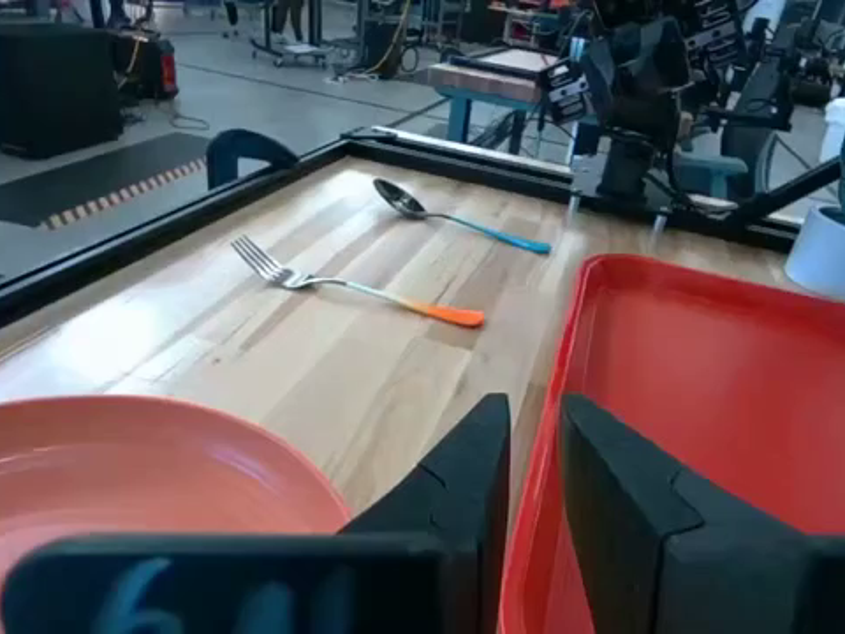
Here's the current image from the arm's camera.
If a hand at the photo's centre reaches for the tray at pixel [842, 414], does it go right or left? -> Right
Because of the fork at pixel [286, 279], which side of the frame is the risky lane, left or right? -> Left
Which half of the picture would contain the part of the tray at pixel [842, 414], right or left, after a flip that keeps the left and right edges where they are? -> Right
